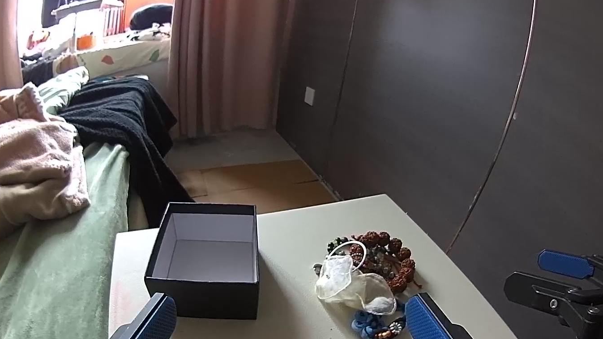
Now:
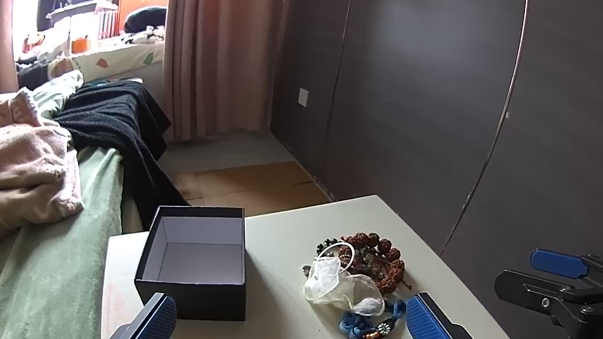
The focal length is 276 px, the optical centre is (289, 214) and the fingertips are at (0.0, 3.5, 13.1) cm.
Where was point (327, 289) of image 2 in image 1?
[340, 288]
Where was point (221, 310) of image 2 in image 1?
[234, 308]
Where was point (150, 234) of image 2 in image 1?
[160, 231]
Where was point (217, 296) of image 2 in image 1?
[230, 294]
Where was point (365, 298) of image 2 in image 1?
[377, 297]
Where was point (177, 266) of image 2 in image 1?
[187, 263]
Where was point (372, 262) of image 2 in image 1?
[383, 261]
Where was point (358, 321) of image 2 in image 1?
[371, 320]
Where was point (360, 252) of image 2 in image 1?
[371, 251]
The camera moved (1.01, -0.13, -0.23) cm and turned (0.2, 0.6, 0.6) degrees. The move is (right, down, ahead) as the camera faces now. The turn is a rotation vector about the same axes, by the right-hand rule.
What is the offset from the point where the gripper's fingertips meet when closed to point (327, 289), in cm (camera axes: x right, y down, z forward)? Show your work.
In image 1: (340, 288)
Lens distortion: small
Without the rotation = (340, 288) rotated by (-0.2, -0.6, -0.6) degrees = (338, 288)
Disparity in x = 338 - 327 = 11 px
Pixels from centre = 338 - 289 = 49 px
Depth = (focal length · move right - pixels from centre · move ahead) / disparity = (276 · 1.01 - 49 · (-0.23)) / 11 = (278.76 - (-11.27)) / 11 = 290.03 / 11 = 26.4 cm
Right of the camera ≈ 3.8 cm
Down from the camera ≈ 7.4 cm
Offset = (right, down, depth) - fingertips = (3.8, 7.4, 26.4) - (0.0, 3.5, 13.1) = (3.8, 3.9, 13.3) cm
Between the fingers? no
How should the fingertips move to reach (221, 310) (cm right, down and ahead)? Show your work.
In image 1: (234, 308)
Lens distortion: too large to triangulate
Depth ≈ 24.6 cm
Right of the camera ≈ -6.4 cm
Down from the camera ≈ 9.2 cm
Offset = (right, down, depth) - fingertips = (-6.4, 9.2, 24.6) - (0.0, 3.5, 13.1) = (-6.4, 5.7, 11.5) cm
Between the fingers? no
